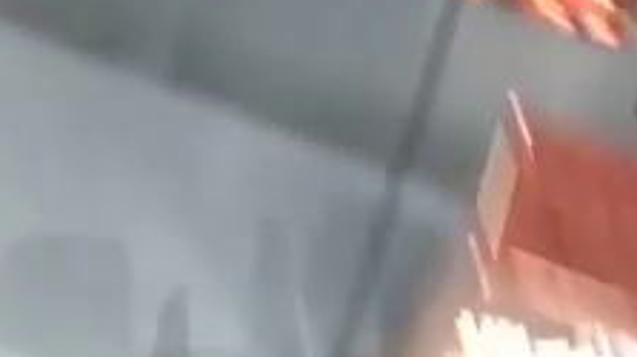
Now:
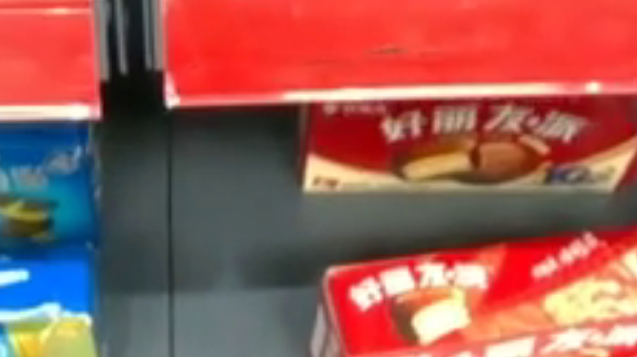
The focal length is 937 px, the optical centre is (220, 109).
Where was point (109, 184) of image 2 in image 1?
out of view
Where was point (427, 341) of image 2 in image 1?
out of view
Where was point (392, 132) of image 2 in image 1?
out of view
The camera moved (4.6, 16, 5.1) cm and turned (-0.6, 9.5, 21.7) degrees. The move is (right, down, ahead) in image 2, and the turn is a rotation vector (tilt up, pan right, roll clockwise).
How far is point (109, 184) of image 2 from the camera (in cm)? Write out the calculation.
Match in image 1: out of view, so can't triangulate
Depth ~ 70.3 cm
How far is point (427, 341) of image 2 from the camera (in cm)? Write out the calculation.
Match in image 1: out of view, so can't triangulate
Depth ~ 52.4 cm
